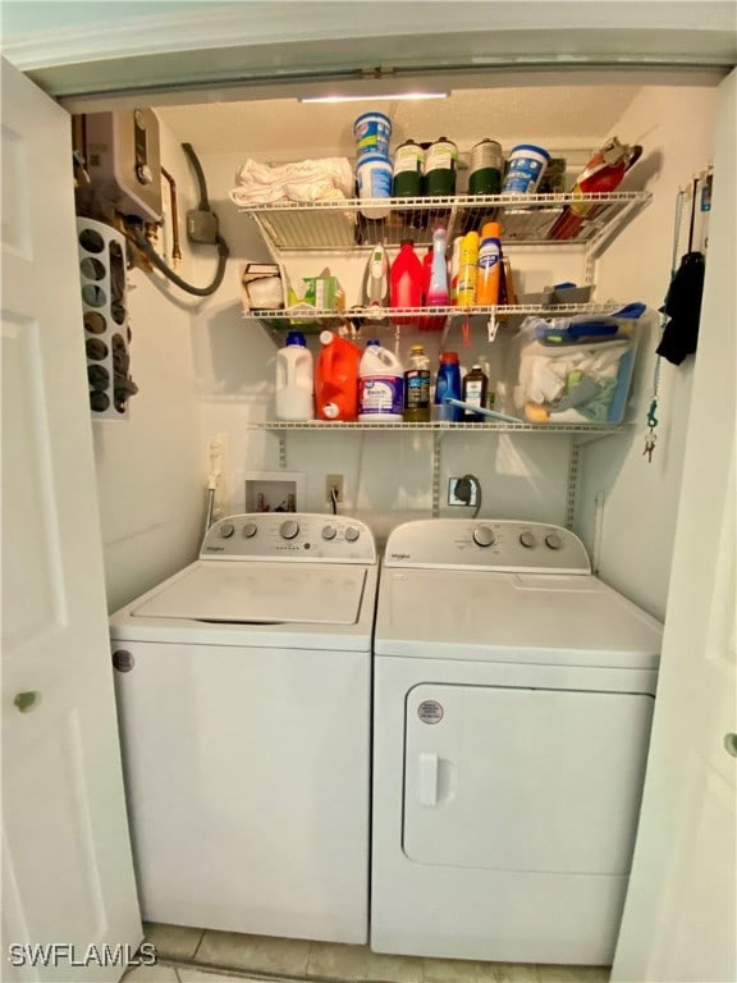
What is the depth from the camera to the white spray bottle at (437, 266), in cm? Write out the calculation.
Edges: (439, 226), (438, 307)
True span across the line of sight ≈ 30.8 cm
Span in pixels = √((439 - 438)² + (307 - 226)²) = 81 px
Focal length ≈ 400 px
Distance from the camera = focal length · true span / span in pixels = 400 · 30.8 / 81 = 152.1 cm
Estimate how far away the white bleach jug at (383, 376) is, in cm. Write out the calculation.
Edges: (377, 341), (377, 420)
True span across the line of sight ≈ 32.3 cm
Span in pixels = 420 - 341 = 79 px
Distance from the camera = focal length · true span / span in pixels = 400 · 32.3 / 79 = 163.5 cm
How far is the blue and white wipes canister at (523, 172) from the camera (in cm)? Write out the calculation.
Edges: (526, 143), (526, 194)
True span across the line of sight ≈ 17.8 cm
Span in pixels = 194 - 143 = 51 px
Distance from the camera = focal length · true span / span in pixels = 400 · 17.8 / 51 = 139.6 cm
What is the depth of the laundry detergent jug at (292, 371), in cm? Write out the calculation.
Edges: (294, 331), (294, 422)
True span across the line of sight ≈ 38.4 cm
Span in pixels = 422 - 331 = 91 px
Distance from the camera = focal length · true span / span in pixels = 400 · 38.4 / 91 = 168.8 cm
